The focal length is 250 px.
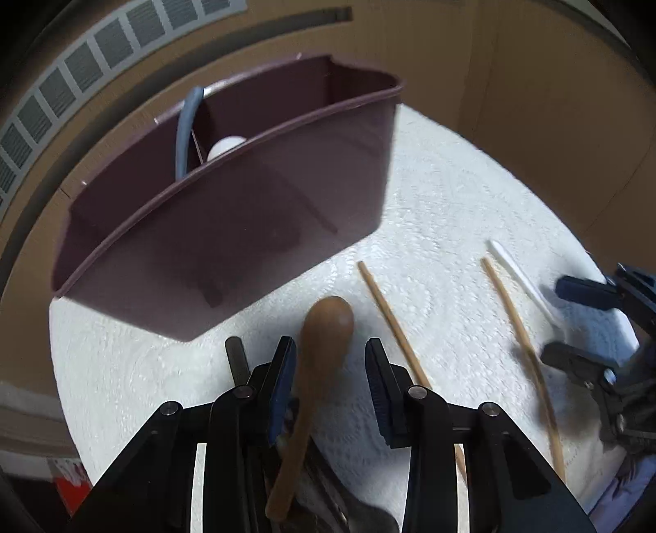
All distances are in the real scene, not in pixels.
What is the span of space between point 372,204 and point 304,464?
15.7 centimetres

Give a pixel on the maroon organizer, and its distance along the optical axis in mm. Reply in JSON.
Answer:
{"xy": [230, 229], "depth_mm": 94}

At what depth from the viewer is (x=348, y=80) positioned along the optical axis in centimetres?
10.4

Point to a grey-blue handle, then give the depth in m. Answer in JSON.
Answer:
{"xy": [187, 127], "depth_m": 0.095}

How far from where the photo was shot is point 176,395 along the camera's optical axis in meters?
0.14

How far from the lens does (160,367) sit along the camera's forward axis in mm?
147

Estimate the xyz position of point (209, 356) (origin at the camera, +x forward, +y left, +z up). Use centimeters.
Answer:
(14.8, 7.9, -5.2)

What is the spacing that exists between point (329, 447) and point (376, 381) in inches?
2.57

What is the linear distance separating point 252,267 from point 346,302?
6.1cm

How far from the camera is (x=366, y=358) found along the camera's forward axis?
0.11m

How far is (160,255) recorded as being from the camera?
81 millimetres

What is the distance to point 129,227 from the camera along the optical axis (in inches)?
2.49

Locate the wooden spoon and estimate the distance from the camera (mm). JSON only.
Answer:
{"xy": [315, 376], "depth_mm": 137}

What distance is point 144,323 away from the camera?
10.6cm

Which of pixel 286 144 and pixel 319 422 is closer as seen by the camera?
pixel 286 144

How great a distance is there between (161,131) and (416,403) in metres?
0.17

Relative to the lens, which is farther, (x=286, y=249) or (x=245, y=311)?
(x=245, y=311)

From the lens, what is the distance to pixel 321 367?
0.14m

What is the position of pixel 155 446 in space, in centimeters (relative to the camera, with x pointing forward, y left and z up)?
(4.8, 5.1, -5.0)

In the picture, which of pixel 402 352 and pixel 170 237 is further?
pixel 402 352
